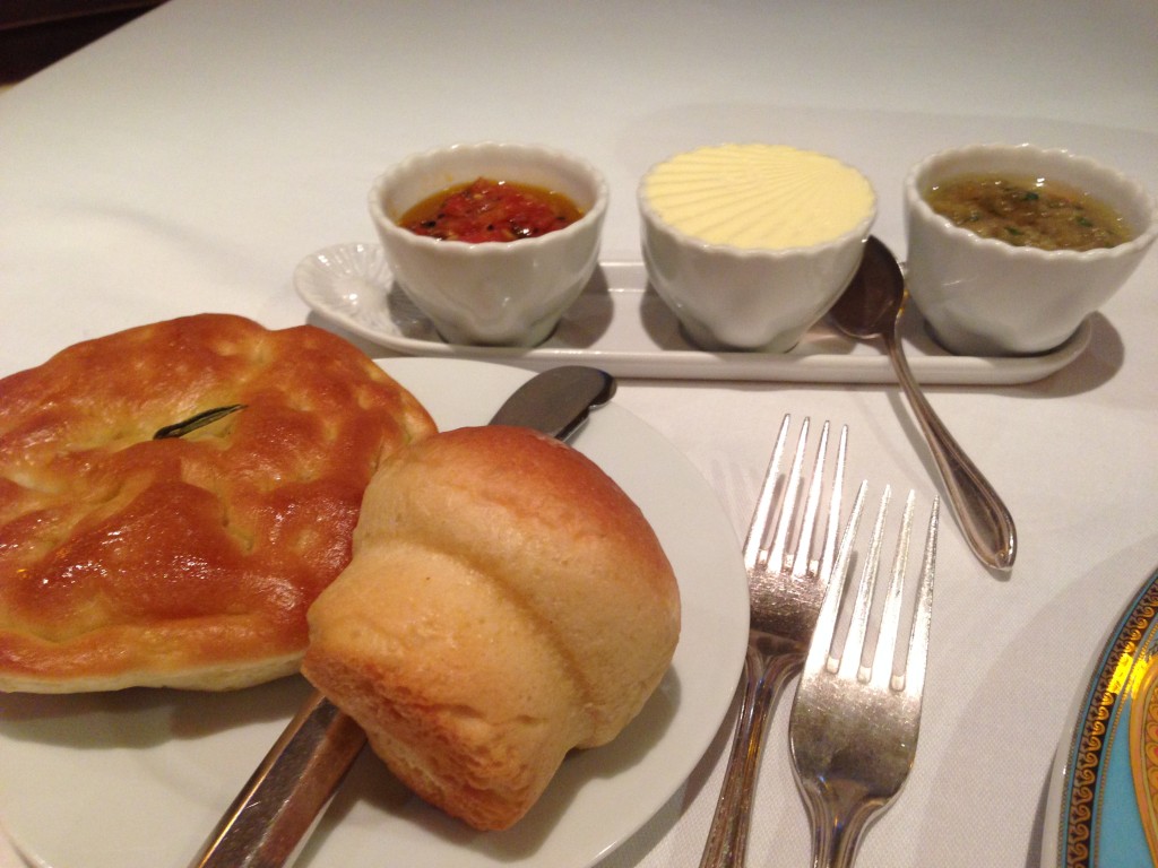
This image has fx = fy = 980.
**How far does the camera sit from the scalloped ramekin @ (491,270)? Roughly is fine. Answer in a sentence.**
The distance between the lens and the scalloped ramekin @ (491,270) is 10 in.

**please estimate depth for the white plate @ (641,336)
Roughly is fine. Answer in a sentence.**
The photo places the white plate @ (641,336) at a depth of 12 in.

**Relative to the camera, is the golden brown bread roll @ (493,617) farther off than the silver spoon? Return a boolean.**
false

**Measure the straight-line distance from the white plate @ (641,336) to the scalloped ramekin @ (491,270). Roughly is fine. Answer in a sentence.**
The straight-line distance between the white plate @ (641,336) and the scalloped ramekin @ (491,270) is 2 in.

**hey which is further back, the fork tine @ (834,589) or the surface at (35,260)
Answer in a sentence.**
Out of the fork tine @ (834,589) and the surface at (35,260), the one further from the camera is the surface at (35,260).

